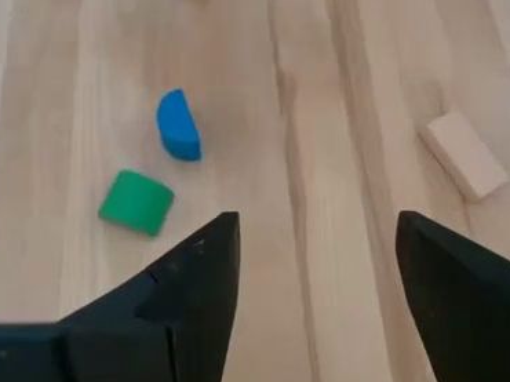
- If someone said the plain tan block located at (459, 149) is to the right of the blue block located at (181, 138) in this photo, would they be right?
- yes
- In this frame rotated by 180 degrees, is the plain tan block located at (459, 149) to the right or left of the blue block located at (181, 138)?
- left
